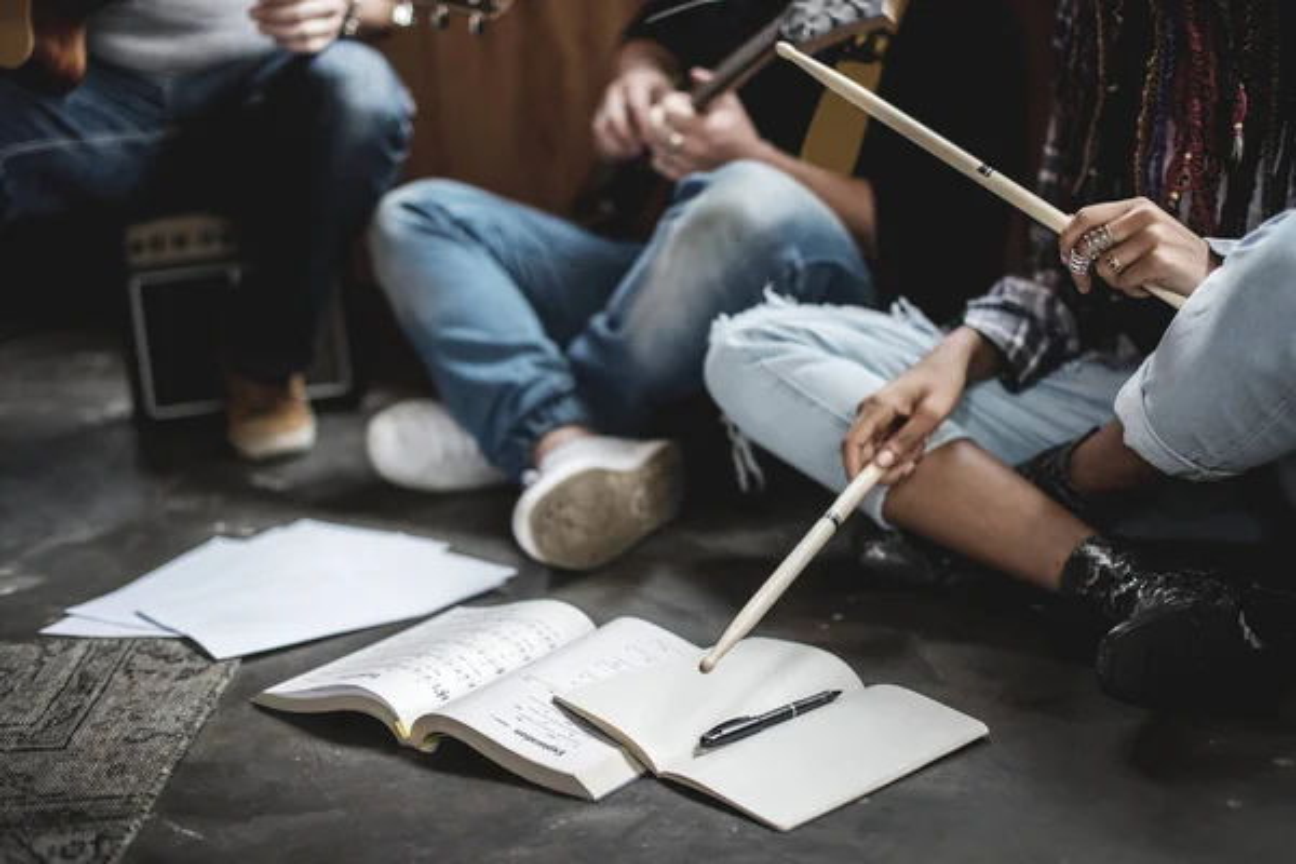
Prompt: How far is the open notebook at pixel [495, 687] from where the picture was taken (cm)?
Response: 179.8 cm

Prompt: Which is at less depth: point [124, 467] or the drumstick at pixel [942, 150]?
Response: the drumstick at pixel [942, 150]

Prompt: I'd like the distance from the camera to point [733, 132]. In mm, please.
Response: 2279 mm

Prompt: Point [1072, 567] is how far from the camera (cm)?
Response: 189.5 cm

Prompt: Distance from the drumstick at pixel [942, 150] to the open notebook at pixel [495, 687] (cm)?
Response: 53.3 cm

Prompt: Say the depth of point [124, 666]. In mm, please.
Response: 1949 mm

